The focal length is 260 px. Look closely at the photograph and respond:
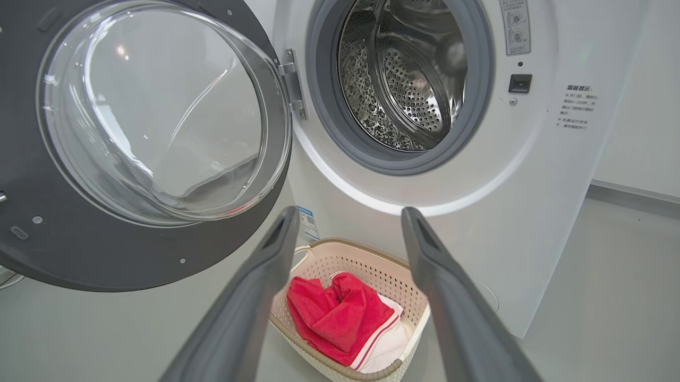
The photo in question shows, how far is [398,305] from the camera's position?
21.47 inches

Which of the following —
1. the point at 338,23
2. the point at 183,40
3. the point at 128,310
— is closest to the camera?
the point at 183,40

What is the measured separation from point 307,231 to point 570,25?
656 mm

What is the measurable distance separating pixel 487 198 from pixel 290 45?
1.386ft

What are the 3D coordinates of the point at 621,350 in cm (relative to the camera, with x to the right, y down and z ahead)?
(50.9, 25.0, 43.0)

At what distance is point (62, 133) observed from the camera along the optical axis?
24.9 cm

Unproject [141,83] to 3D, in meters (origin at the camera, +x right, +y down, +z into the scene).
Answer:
(-0.224, -0.146, 0.286)

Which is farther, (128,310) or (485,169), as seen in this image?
(128,310)

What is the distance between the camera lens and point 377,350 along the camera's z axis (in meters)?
0.48

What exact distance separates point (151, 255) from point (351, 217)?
37.7 centimetres

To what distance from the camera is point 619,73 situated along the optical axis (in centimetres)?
22.5

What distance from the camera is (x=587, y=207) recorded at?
744 mm

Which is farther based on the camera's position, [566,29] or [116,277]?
[116,277]

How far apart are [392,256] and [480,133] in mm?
302

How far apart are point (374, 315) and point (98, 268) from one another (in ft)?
1.40

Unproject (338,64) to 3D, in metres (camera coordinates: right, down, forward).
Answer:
(0.000, -0.271, 0.473)

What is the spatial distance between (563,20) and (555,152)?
13.2 cm

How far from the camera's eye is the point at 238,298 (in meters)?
0.07

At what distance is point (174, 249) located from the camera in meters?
0.36

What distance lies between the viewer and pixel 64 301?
2.255ft

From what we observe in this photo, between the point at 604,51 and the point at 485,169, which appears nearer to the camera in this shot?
the point at 604,51

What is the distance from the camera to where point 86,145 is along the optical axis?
26.7 centimetres

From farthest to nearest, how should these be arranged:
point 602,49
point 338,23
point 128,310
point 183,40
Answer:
1. point 128,310
2. point 338,23
3. point 183,40
4. point 602,49
